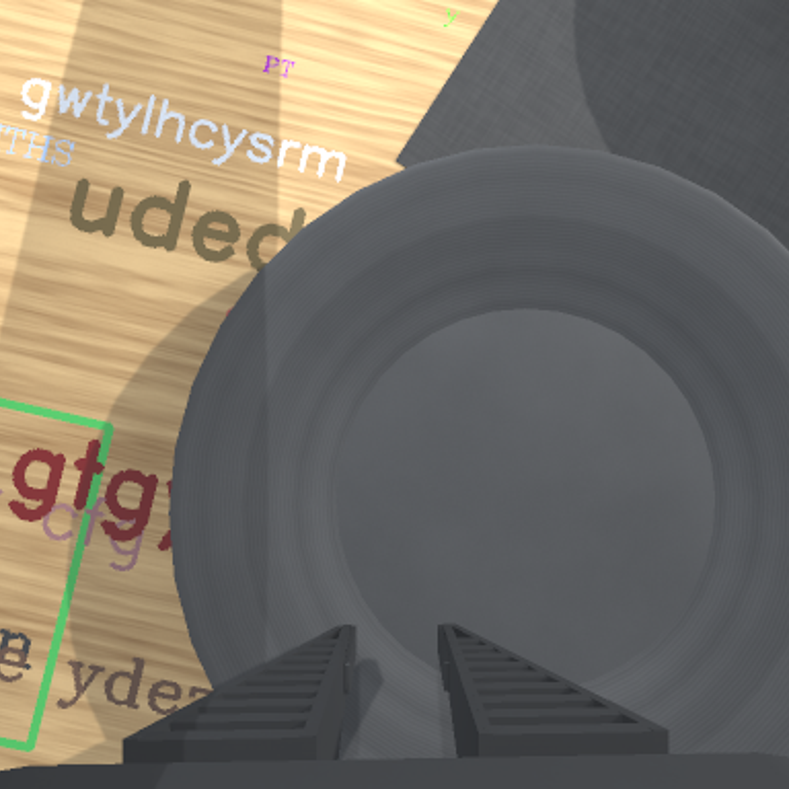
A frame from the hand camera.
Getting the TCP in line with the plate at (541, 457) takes five centimetres to the right and five centimetres up.
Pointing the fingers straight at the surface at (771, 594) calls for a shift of twelve centimetres to the right and one centimetre up.
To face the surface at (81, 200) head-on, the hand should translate ten centimetres to the left and thirteen centimetres up.
